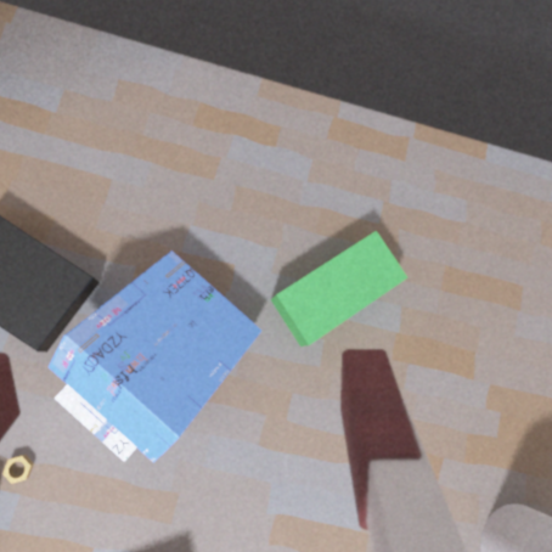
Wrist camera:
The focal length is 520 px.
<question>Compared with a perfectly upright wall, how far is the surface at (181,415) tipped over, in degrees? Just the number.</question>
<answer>54</answer>
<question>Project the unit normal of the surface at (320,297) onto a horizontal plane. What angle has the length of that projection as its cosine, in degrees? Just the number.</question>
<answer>90</answer>
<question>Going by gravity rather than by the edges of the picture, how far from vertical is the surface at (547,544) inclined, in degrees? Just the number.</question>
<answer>0</answer>
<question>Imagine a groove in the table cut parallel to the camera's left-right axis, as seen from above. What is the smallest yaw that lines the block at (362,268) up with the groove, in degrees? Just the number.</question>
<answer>33</answer>
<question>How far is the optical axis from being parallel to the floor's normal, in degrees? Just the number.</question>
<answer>12</answer>
